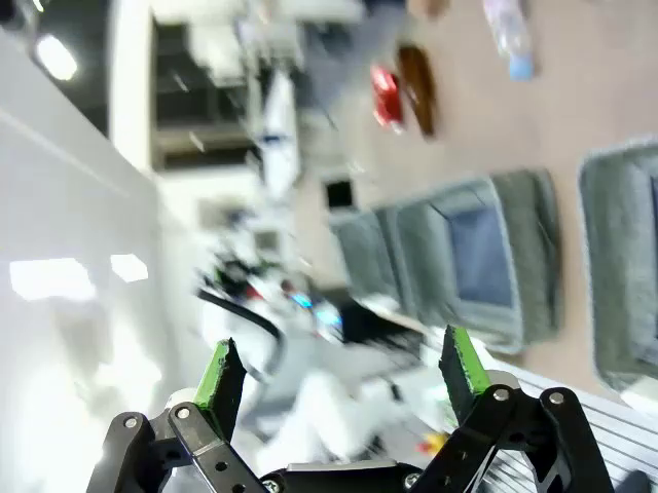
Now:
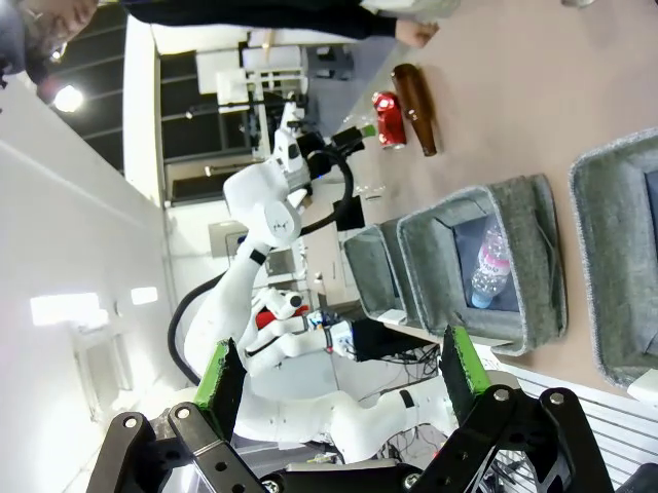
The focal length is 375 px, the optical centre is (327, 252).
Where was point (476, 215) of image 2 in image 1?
[475, 206]
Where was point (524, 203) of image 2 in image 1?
[526, 198]
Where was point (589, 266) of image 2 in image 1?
[591, 268]
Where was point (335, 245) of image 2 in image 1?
[326, 228]
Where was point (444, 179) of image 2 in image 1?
[442, 166]
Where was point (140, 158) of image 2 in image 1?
[132, 130]
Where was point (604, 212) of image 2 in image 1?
[608, 214]
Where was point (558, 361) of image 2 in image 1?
[550, 360]
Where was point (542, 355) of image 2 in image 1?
[534, 354]
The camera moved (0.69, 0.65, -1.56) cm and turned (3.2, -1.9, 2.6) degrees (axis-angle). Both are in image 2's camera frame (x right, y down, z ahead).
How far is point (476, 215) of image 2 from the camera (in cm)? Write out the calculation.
Match in image 1: (475, 206)
Lens distortion: too large to triangulate
Depth ≈ 58.3 cm
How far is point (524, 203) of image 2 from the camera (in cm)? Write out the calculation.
Match in image 1: (526, 198)
Lens distortion: too large to triangulate
Depth ≈ 41.6 cm
